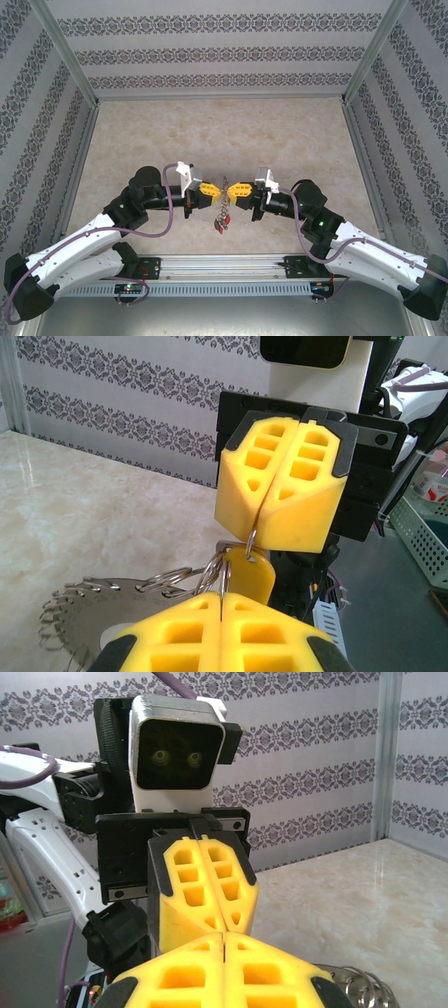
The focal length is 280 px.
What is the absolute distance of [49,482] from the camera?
1.897 ft

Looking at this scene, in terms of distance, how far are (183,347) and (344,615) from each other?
0.63 meters

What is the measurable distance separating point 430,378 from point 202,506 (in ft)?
1.48

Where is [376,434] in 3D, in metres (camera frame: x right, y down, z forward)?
(0.082, -0.037, 0.143)

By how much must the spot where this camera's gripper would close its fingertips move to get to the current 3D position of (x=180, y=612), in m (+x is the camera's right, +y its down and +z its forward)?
(-0.012, -0.005, -0.017)

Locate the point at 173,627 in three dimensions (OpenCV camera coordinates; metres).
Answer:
(-0.012, 0.032, 0.072)

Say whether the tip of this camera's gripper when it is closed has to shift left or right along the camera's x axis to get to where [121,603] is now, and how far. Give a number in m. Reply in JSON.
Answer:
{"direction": "left", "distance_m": 0.047}

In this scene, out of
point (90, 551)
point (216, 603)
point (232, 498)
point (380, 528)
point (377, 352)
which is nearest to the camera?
point (216, 603)

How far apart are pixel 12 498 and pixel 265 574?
23.07 inches

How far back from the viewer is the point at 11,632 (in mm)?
329

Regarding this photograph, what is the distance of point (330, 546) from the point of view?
0.41 m

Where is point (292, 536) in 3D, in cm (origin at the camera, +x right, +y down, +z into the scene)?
(2.7, 1.1, 10.1)

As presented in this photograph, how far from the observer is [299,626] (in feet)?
0.23

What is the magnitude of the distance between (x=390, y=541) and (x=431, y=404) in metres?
0.40

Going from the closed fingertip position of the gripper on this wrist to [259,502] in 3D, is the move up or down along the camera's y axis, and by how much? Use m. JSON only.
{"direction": "up", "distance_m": 0.036}

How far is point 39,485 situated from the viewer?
1.857 ft

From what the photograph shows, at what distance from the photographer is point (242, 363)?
605 millimetres

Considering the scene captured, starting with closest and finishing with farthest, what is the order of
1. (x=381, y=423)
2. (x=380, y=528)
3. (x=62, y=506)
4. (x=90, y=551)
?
(x=381, y=423)
(x=90, y=551)
(x=62, y=506)
(x=380, y=528)

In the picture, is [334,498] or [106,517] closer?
[334,498]

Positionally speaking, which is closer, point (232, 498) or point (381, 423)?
point (232, 498)

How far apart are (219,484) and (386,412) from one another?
0.814 feet

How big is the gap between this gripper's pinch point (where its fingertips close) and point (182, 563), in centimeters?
39.6

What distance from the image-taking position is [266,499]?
9.5 cm

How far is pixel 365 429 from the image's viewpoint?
144mm

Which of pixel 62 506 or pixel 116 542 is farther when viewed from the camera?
pixel 62 506

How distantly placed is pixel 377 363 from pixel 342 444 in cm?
12.6

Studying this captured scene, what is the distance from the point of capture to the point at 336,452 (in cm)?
11.2
